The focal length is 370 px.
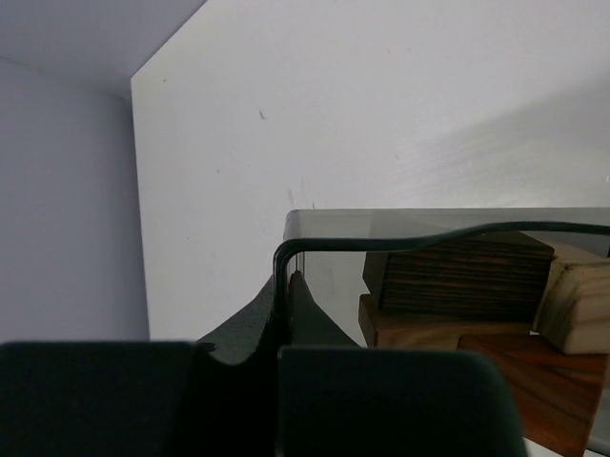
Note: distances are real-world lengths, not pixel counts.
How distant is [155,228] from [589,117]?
1.495 ft

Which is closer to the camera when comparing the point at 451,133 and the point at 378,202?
the point at 451,133

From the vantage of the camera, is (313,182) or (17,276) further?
(17,276)

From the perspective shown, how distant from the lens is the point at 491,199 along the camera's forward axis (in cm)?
21.9

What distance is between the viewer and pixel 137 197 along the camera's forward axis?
1.841 ft

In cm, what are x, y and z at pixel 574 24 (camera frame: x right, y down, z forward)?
(14.2, -10.9, 19.4)

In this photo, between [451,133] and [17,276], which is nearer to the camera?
[451,133]

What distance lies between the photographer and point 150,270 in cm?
49.7

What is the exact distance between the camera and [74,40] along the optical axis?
1.460 feet

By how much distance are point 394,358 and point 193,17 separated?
50.2 centimetres

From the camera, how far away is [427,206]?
0.809ft

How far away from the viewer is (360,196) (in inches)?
11.05

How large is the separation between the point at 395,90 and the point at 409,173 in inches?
2.40

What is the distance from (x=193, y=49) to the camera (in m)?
0.437

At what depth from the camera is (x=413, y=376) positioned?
32 mm

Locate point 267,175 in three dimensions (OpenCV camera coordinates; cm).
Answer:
(-3.4, -5.2, 34.8)

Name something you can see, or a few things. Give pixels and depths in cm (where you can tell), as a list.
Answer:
- dark brown striped block (457, 275): 13.8 cm
- light tan block (576, 305)
- dark translucent bin (400, 228)
- reddish-brown wedge (538, 381): 11.8 cm

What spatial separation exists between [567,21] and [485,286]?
6.36 inches
